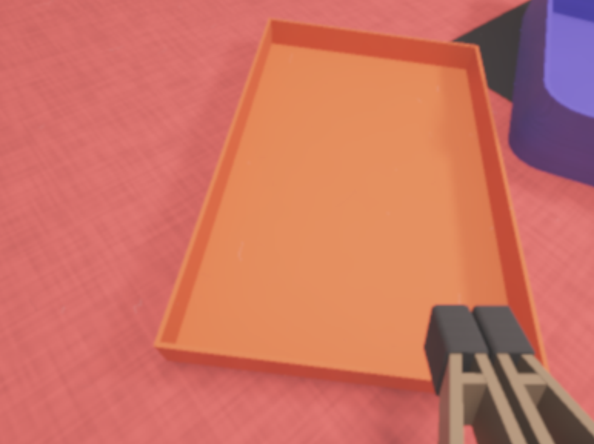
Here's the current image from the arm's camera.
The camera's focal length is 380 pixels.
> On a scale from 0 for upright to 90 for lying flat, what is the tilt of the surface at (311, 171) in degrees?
90
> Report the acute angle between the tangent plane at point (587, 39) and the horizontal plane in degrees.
0
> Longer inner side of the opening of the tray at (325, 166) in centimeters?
26
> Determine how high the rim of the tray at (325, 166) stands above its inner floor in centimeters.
2
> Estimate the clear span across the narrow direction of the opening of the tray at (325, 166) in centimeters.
16
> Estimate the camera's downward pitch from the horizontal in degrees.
55
